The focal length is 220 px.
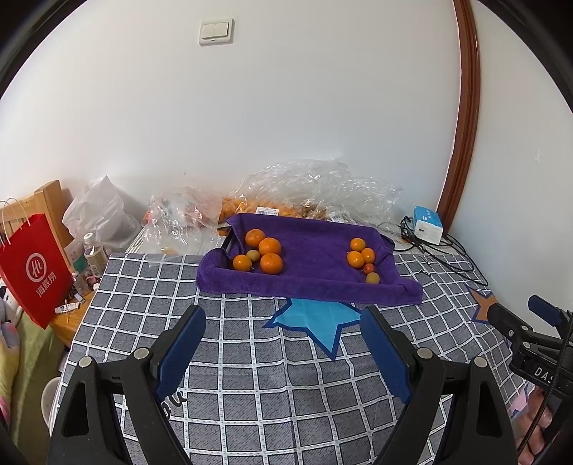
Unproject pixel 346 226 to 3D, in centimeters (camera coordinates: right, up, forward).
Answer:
(14.9, 5.0, 49.8)

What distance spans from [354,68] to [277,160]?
1.171 ft

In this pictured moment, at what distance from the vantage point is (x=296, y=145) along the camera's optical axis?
548 mm

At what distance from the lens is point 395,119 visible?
0.508m

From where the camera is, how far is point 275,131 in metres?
0.525

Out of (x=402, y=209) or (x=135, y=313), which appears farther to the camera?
(x=402, y=209)

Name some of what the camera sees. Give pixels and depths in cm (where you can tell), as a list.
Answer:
- red paper bag (33, 264)
- purple towel (315, 283): 33.4 cm
- small red fruit (369, 268): 39.4 cm

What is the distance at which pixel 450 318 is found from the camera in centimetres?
30.7

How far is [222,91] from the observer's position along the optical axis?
452 millimetres

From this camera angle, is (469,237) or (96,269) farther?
(469,237)

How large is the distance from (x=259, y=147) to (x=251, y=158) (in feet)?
0.131

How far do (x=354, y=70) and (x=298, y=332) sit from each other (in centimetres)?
64.2

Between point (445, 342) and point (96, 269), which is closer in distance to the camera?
point (445, 342)

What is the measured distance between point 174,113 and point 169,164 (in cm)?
15.3

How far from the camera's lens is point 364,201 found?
0.564 m

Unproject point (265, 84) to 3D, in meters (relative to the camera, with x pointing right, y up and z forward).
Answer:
(-0.046, 0.422, 0.453)

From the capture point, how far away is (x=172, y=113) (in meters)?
0.466

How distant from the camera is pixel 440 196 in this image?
64.3 cm
